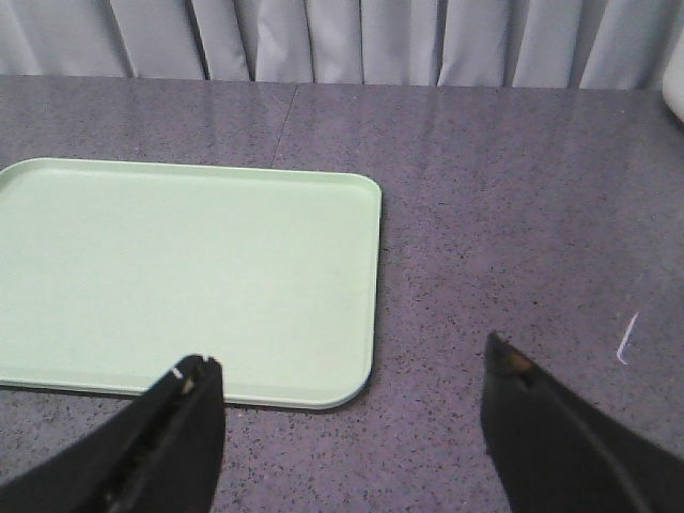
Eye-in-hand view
Query: How far back from the lens is the point at (345, 496) (cm)?
Result: 28.8 cm
Query: Depth of the point at (187, 480) from the viewer (cm)?
Result: 9.5 cm
Query: Tell me how far into the scene the point at (285, 263) sits, measured from the camera. (in cm)
Result: 43.0 cm
Query: How far is the point at (361, 350) from me, looking through this camera (cm)?
Result: 36.0 cm
Query: I'd like the distance from the camera to the point at (237, 350). (in cm)
Result: 36.3 cm
